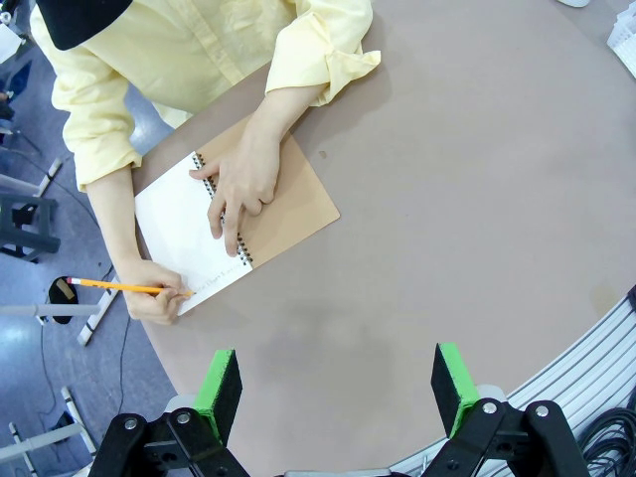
Find the depth of the table at [477, 200].
[A] 0.661 m [B] 0.435 m [C] 1.532 m [D] 1.007 m
B

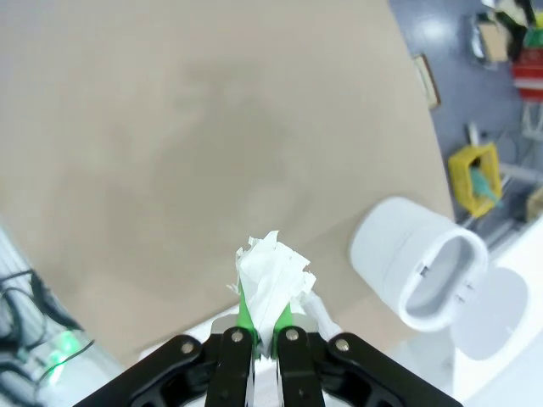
Find the depth of the spot at [342, 39].
[A] 0.335 m [B] 0.195 m
A

